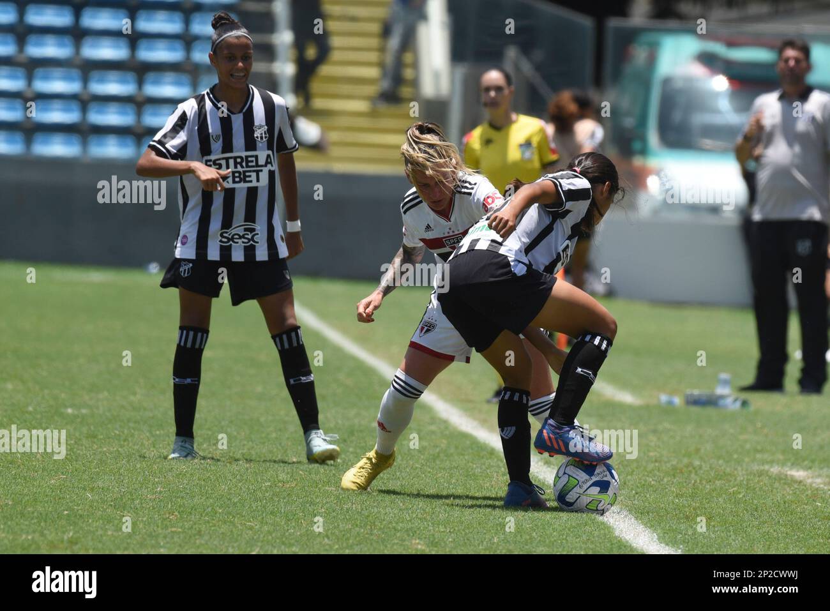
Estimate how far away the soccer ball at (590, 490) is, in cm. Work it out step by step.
Edges: (553, 486), (619, 486)
Real span ≈ 28.6 cm
Apparent span = 619 - 553 = 66 px
Focal length ≈ 1280 px
Depth = focal length · real span / apparent span = 1280 · 28.6 / 66 = 554.7 cm
